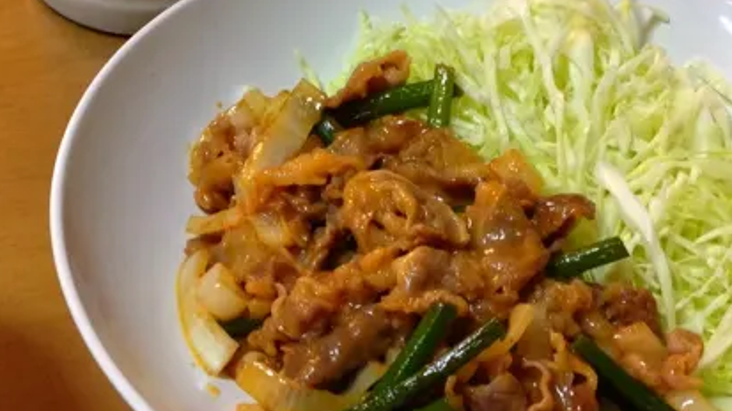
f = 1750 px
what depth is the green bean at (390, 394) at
448 mm
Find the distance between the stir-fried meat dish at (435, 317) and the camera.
453 mm
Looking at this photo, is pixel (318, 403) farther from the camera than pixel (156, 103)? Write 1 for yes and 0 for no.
0
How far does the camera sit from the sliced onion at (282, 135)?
513 mm
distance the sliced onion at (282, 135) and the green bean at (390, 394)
100 mm
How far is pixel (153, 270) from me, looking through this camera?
497 mm
